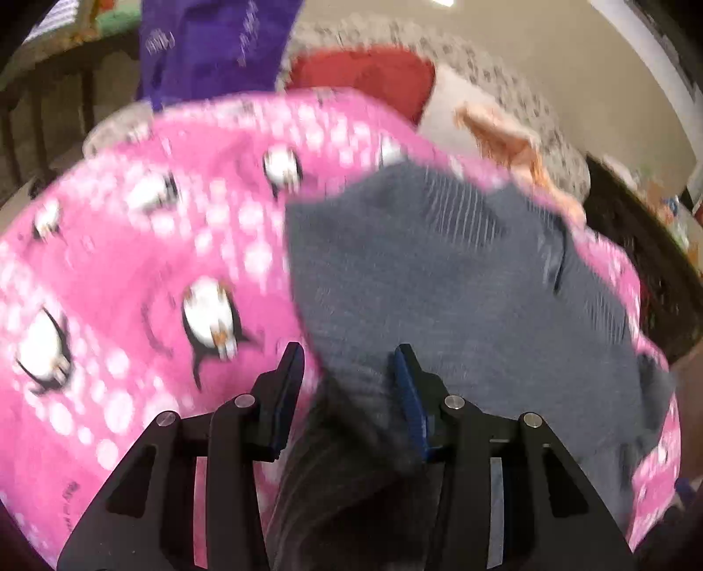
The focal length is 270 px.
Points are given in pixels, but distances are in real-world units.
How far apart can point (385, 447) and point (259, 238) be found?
0.142 meters

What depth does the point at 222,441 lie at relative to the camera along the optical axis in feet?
0.189

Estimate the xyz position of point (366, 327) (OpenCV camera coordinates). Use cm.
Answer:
(0.9, 2.0, 13.5)

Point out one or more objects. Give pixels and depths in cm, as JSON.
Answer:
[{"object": "blanket", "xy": [132, 286], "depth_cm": 11.9}]

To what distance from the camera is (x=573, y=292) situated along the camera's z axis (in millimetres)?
219

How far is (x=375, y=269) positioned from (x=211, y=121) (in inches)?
8.92

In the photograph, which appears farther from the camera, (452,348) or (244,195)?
(244,195)

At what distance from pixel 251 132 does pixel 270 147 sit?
1.19 inches

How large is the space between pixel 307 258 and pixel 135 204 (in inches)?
5.46

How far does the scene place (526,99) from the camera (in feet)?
1.989

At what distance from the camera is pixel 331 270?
0.150 metres

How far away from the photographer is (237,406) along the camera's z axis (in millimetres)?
72

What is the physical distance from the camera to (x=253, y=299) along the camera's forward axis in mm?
145

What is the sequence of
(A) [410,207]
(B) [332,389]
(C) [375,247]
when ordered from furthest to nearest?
(A) [410,207]
(C) [375,247]
(B) [332,389]

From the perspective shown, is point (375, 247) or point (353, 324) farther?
point (375, 247)

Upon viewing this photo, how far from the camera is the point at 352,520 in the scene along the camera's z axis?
8.3 cm

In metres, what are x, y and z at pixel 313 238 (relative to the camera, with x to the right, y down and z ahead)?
(-0.021, -0.029, 0.159)

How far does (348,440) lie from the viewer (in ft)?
0.358
